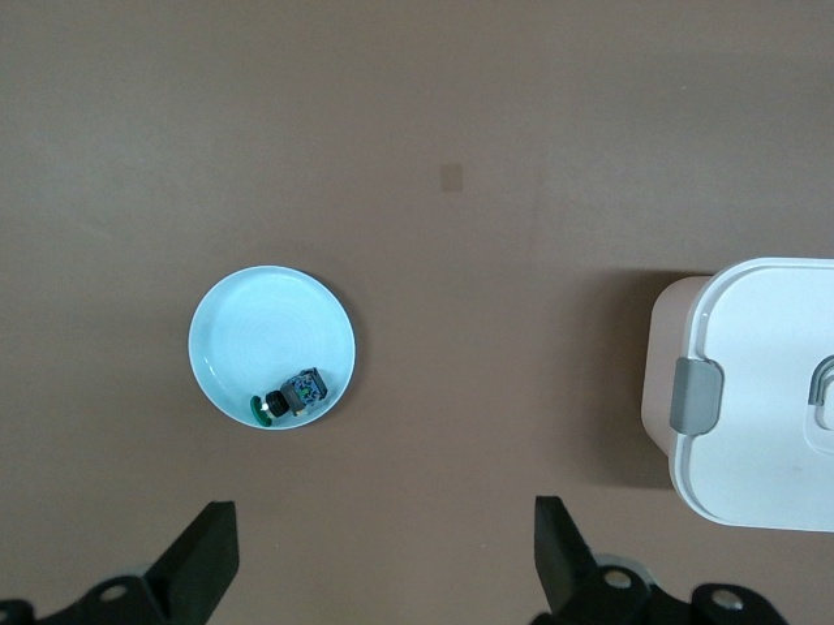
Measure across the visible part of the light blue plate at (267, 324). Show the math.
True size ≈ 18.3 cm
Edges: (189, 348), (355, 348)
Size in the image = 355 − 189 = 166 px
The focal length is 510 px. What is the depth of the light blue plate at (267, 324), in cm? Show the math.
Distance = focal length × true size ÷ size in the image = 510 × 18.3 ÷ 166 = 56.2 cm
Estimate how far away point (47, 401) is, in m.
0.587
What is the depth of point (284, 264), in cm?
56.3
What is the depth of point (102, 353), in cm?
57.8
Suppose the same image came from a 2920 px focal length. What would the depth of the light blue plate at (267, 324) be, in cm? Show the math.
Distance = focal length × true size ÷ size in the image = 2920 × 18.3 ÷ 166 = 321.9 cm
